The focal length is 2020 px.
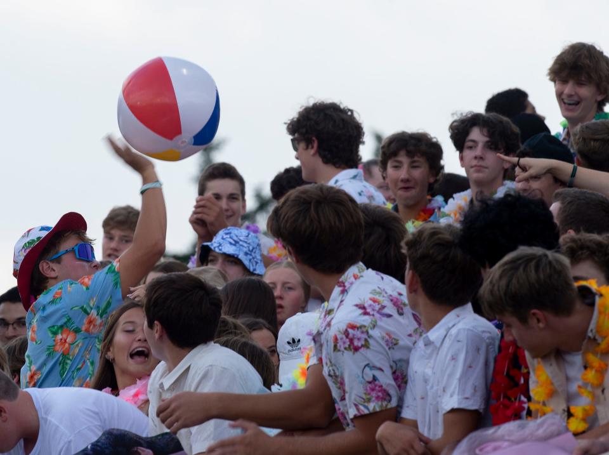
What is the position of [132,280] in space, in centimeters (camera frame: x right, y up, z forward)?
(-103, -32, 1209)

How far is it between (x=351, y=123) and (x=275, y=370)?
13.5 feet

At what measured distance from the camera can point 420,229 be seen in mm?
8359

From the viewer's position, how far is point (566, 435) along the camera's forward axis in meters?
7.01

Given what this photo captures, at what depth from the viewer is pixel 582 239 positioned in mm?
8297

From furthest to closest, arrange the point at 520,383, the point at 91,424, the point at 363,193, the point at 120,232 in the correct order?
the point at 120,232
the point at 363,193
the point at 91,424
the point at 520,383

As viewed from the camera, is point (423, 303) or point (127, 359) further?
point (127, 359)

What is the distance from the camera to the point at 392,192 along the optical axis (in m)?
15.4

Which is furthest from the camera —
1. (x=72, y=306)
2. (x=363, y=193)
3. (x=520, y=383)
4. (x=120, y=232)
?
(x=120, y=232)

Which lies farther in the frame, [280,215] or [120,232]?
[120,232]

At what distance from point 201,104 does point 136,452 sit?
3.51m

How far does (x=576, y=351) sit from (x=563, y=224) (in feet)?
7.82

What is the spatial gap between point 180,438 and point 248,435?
5.60 feet

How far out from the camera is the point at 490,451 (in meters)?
7.10

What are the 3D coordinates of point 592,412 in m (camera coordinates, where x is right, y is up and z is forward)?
(1.04, -0.67, 7.31)

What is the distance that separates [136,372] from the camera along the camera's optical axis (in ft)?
40.4

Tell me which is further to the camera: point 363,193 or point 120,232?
point 120,232

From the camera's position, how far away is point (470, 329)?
314 inches

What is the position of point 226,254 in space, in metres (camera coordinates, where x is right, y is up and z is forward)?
(-0.63, -0.22, 16.34)

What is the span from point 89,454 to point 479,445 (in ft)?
8.96

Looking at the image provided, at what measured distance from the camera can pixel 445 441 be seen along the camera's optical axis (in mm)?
7648

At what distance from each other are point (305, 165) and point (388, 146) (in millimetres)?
653

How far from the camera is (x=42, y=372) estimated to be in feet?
40.2
